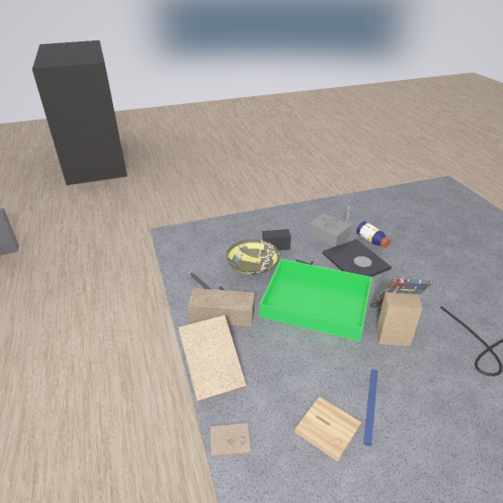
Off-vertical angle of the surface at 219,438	90 deg
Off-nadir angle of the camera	53 deg
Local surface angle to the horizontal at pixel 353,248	0 deg
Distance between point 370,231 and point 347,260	139 millimetres
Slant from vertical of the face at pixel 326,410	90 deg
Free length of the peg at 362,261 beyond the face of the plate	15 millimetres
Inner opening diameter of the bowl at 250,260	144 millimetres
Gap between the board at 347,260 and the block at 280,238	96 millimetres
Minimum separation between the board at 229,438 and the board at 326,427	89 millimetres
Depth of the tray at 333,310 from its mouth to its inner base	38 millimetres
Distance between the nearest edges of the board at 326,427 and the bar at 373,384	9 millimetres
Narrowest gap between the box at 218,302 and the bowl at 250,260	94 millimetres
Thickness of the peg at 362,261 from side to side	49 millimetres
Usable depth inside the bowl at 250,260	38 millimetres
